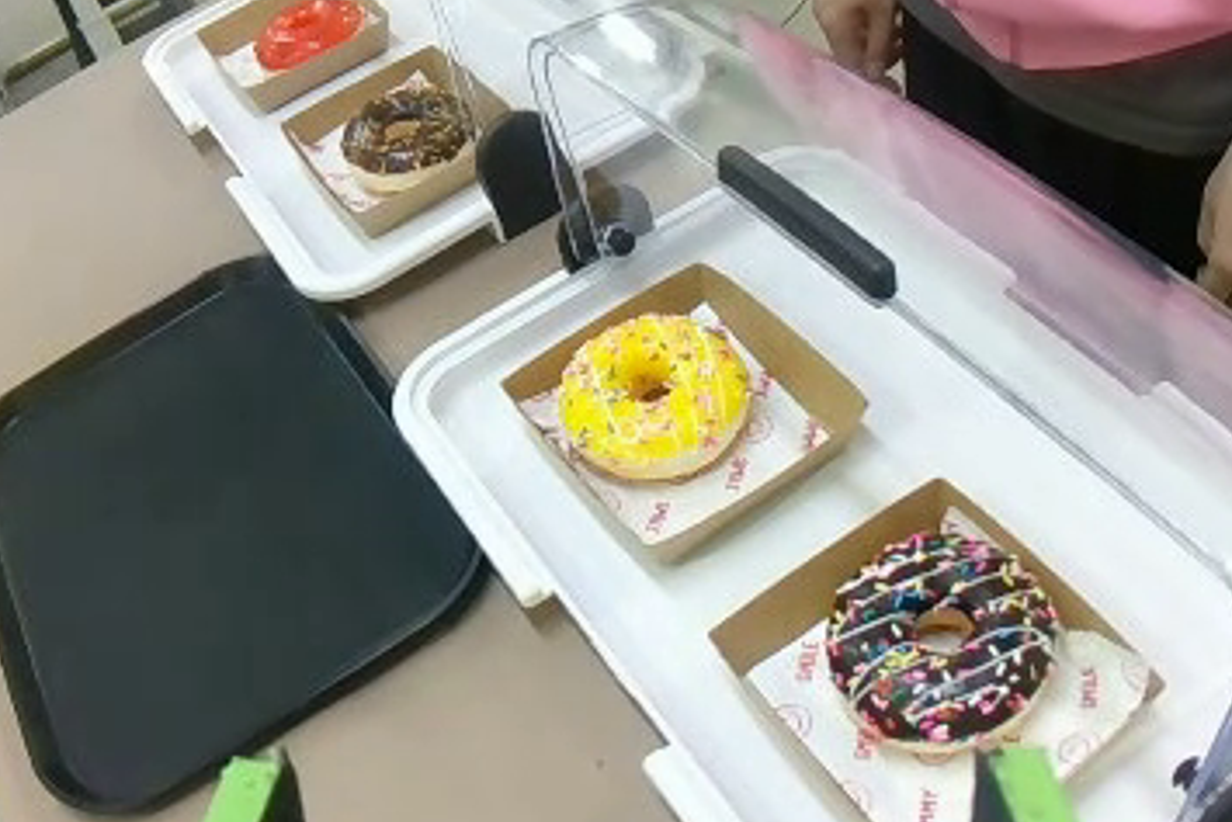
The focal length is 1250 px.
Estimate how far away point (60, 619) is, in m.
0.646
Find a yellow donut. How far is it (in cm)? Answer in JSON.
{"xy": [650, 404], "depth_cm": 61.6}
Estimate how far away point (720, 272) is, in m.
0.653
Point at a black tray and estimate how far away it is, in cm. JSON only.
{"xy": [213, 532], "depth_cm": 66.2}
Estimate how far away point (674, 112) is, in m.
0.548
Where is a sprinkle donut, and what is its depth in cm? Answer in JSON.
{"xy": [945, 626], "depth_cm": 47.7}
